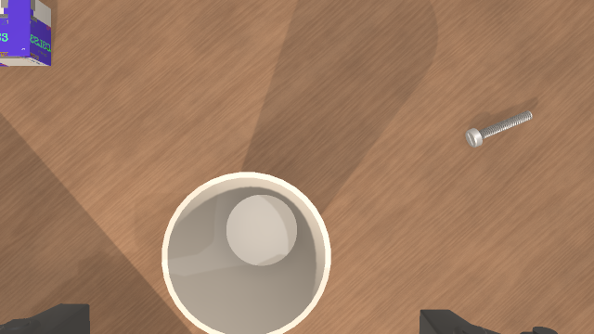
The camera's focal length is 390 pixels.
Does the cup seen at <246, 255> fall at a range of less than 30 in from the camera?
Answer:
Yes
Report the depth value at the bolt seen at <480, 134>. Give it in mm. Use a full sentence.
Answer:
Seen from the camera, the bolt seen at <480, 134> lies at a depth of 312 mm.
